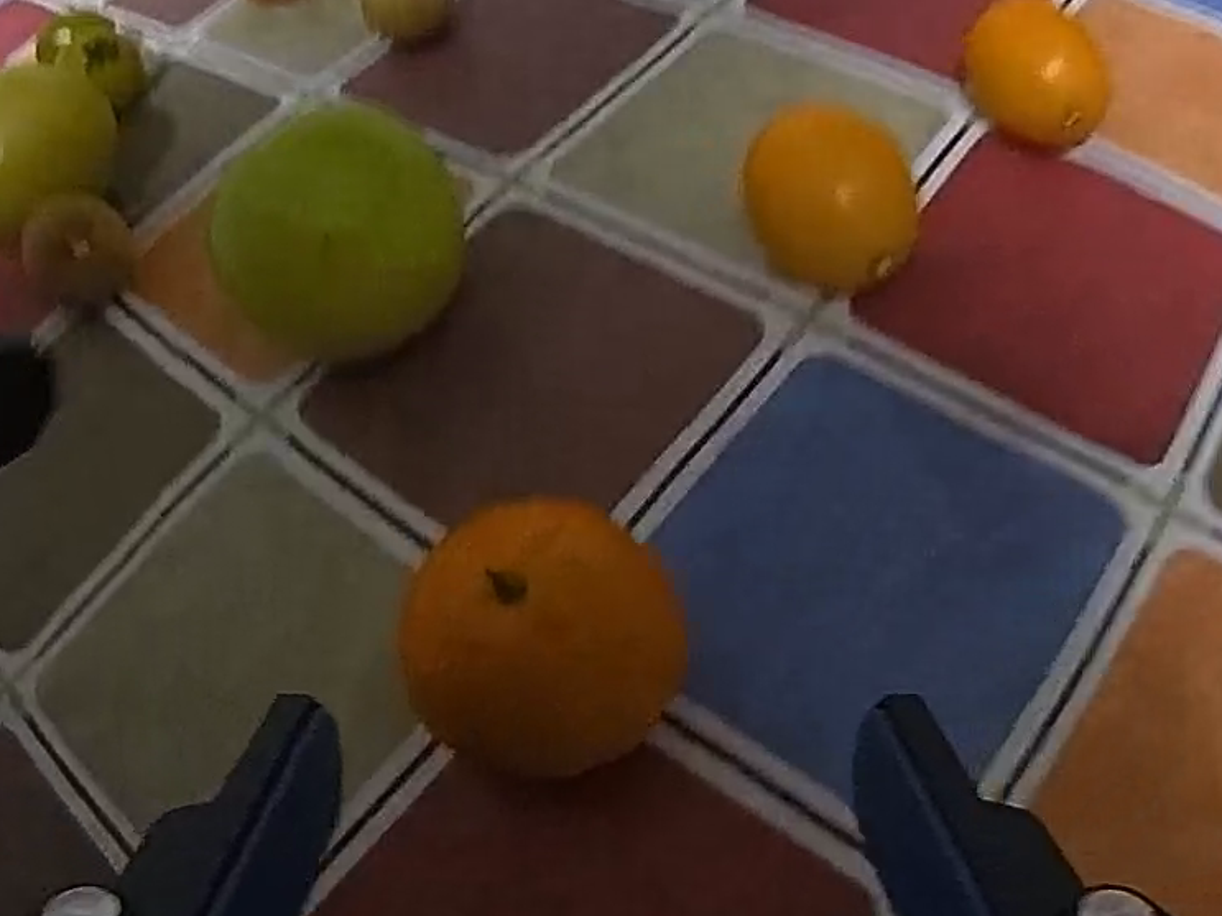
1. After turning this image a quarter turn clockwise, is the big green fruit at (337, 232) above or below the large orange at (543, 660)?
Above.
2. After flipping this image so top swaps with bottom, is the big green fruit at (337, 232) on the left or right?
Left.
